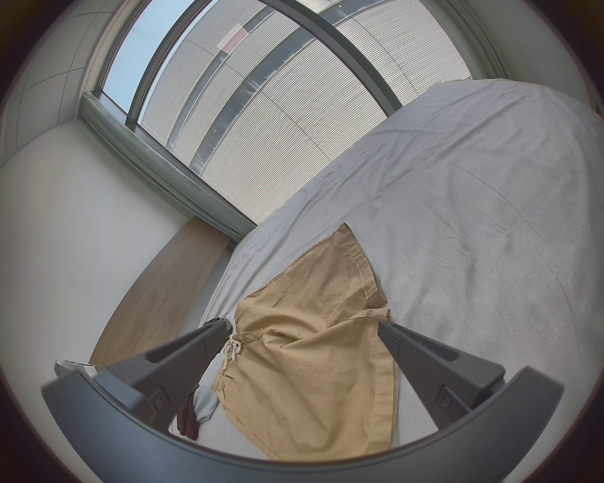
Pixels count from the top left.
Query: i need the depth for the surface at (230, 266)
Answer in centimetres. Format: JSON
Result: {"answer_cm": 110.0}
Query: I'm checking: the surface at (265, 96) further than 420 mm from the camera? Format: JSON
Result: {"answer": true}
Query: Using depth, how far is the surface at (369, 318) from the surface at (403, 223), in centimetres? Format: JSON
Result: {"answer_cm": 18.2}
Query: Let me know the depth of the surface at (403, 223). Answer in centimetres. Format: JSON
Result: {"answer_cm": 26.9}
